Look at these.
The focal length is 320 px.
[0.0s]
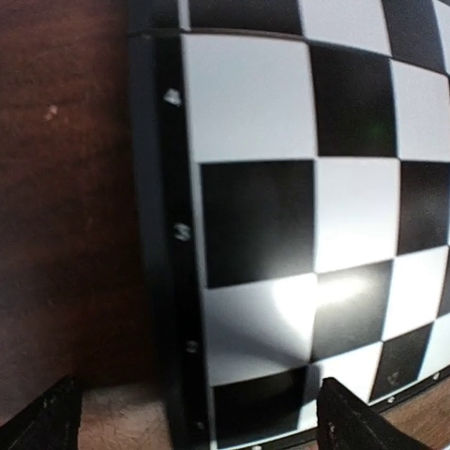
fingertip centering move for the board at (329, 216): right: 1.6 in, up: 2.1 in
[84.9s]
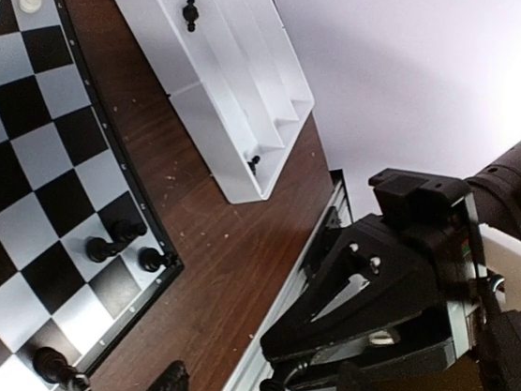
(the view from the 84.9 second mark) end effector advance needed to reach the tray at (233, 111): 12.2 in
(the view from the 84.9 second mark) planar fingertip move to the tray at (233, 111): left: 1.4 in, up: 2.0 in
